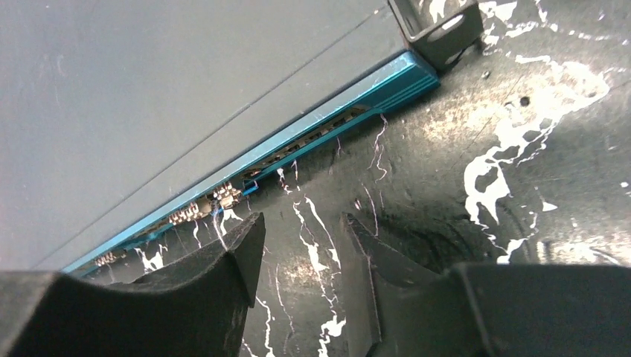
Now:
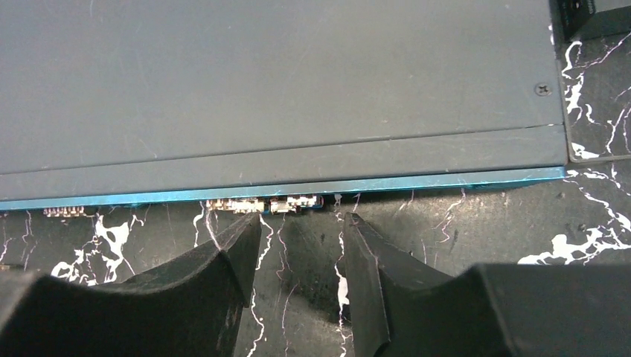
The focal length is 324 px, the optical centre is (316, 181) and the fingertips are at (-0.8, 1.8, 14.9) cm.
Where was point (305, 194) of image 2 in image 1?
[217, 185]
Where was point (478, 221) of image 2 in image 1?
[408, 142]
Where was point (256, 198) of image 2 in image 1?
[192, 202]
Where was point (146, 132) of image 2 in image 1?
[113, 181]
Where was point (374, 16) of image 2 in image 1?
out of view
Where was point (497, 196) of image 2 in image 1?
[417, 108]
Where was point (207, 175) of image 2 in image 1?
[152, 198]
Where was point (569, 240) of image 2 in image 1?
[514, 122]
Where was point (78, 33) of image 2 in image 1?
[58, 125]
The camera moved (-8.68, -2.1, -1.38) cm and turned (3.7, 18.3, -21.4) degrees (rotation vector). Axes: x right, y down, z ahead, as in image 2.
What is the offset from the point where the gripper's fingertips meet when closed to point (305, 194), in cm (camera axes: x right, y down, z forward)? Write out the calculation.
Match in image 1: (217, 185)
Lens distortion: small
With the camera's turn undone = (217, 185) rotated by (-3.7, -18.3, 21.4) degrees = (92, 144)
Shift in x = 92 - 305 = -213 px
Pixels from centre = 92 - 316 = -224 px
Depth = (focal length * move right - pixels from centre * move ahead) / shift = (324 * (-8.68) - (-224) * (-1.38)) / (-213) = (-2812.32 - 309.12) / (-213) = -3121.44 / (-213) = 14.7 cm
Right of the camera = (x - centre x) * depth / focal length = (305 - 316) * 14.7 / 324 = -0.5 cm
Down from the camera = (y - centre y) * depth / focal length = (194 - 181) * 14.7 / 324 = 0.6 cm
Offset = (right, down, depth) - fingertips = (-0.5, 0.6, 14.7) - (-0.8, 1.8, 14.9) = (0.3, -1.2, -0.2) cm
Between the fingers? maybe
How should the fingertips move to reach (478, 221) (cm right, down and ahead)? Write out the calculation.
Match in image 1: (408, 142)
Lens distortion: small
With the camera's turn undone = (408, 142) rotated by (-3.7, -18.3, 21.4) degrees = (308, 180)
Shift in x = 308 - 478 = -170 px
Pixels from centre = 308 - 316 = -8 px
Depth = (focal length * move right - pixels from centre * move ahead) / shift = (324 * (-8.68) - (-8) * (-1.38)) / (-170) = (-2812.32 - 11.04) / (-170) = -2823.36 / (-170) = 16.6 cm
Right of the camera = (x - centre x) * depth / focal length = (478 - 316) * 16.6 / 324 = 8.3 cm
Down from the camera = (y - centre y) * depth / focal length = (221 - 181) * 16.6 / 324 = 2.0 cm
Offset = (right, down, depth) - fingertips = (8.3, 2.0, 16.6) - (-0.8, 1.8, 14.9) = (9.1, 0.2, 1.7) cm
Between the fingers? no
